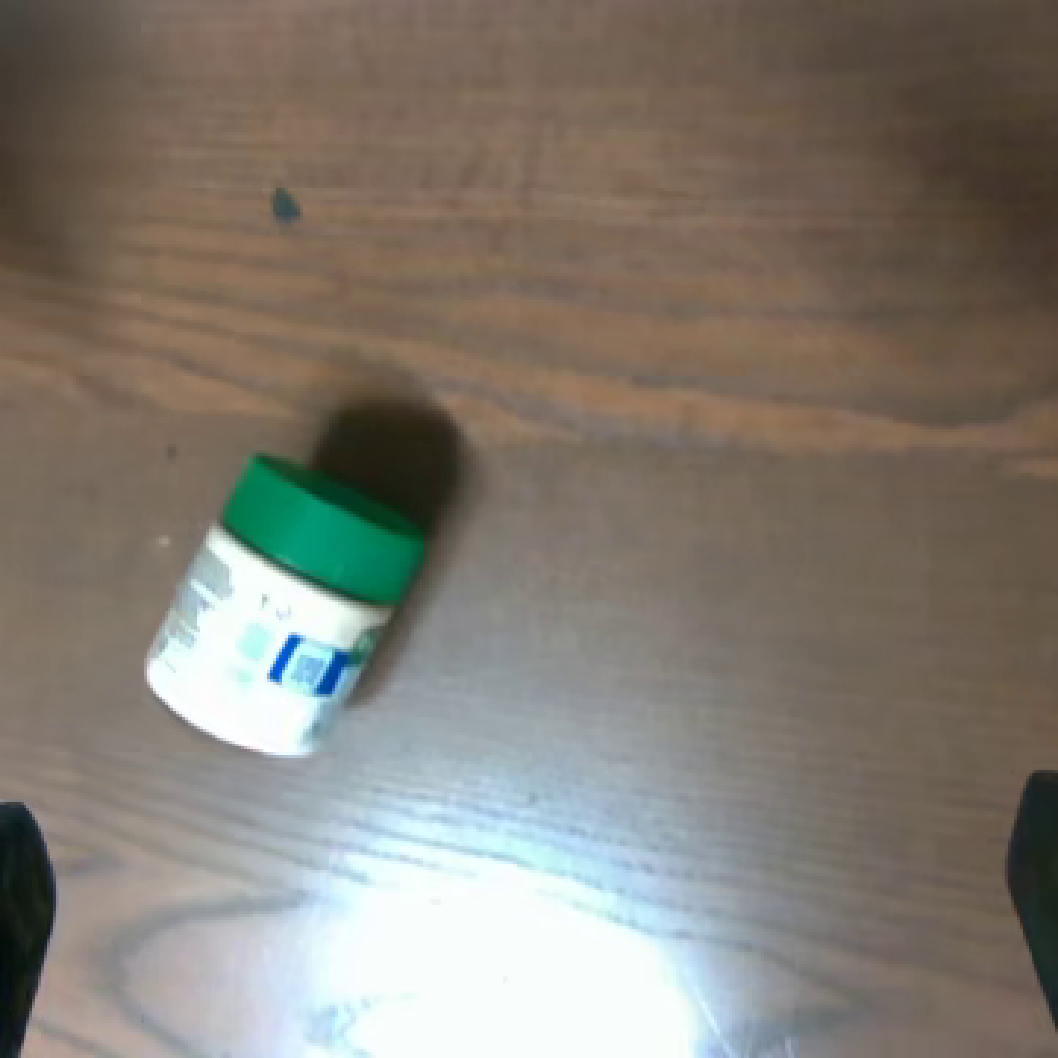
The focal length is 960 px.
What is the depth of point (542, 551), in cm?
34.1
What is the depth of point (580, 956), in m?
0.33
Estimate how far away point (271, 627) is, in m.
0.29
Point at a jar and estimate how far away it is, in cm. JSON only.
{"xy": [304, 568], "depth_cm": 29.4}
